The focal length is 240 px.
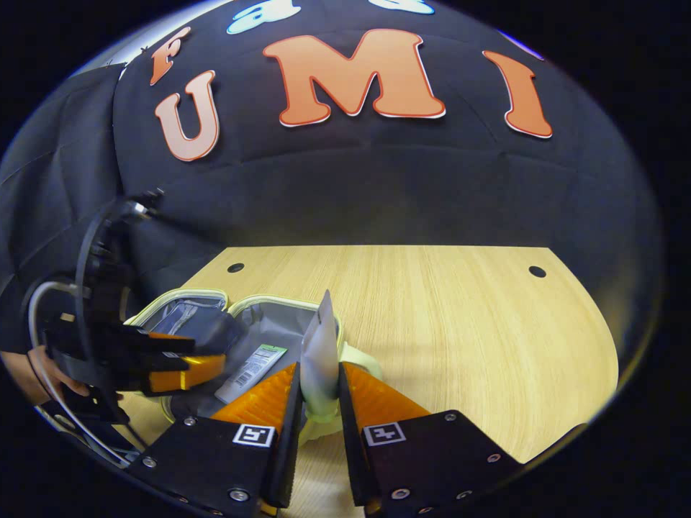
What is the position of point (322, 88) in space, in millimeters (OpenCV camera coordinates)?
(-31, -404, 358)

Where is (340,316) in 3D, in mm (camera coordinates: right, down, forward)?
(-9, 123, 429)

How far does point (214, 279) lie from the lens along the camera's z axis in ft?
1.913

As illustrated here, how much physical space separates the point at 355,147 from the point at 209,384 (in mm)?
575

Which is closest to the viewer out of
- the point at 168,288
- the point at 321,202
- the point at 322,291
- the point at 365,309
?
the point at 365,309

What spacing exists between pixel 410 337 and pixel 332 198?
0.392 metres

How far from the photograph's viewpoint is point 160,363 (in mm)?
145

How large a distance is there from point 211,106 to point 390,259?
0.651 meters

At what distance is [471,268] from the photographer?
1.675 ft

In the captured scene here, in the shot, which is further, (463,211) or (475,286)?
(463,211)

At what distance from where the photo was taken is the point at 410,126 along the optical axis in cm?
39.4

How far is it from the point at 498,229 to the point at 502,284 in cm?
17.5

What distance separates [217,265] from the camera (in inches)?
25.65

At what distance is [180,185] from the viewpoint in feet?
1.820

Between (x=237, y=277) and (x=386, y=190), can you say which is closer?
(x=386, y=190)

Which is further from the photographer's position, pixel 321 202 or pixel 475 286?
pixel 321 202

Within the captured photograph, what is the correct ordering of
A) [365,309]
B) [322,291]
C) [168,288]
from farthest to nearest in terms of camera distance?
[168,288] > [322,291] > [365,309]

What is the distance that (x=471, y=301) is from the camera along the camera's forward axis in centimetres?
42.0

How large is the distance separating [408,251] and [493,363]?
1.295 ft

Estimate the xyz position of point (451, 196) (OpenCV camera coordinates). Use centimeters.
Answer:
(25.2, -16.4, 48.7)

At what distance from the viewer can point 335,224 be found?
1.959ft

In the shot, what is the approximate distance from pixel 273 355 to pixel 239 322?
96mm

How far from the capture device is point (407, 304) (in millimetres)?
437
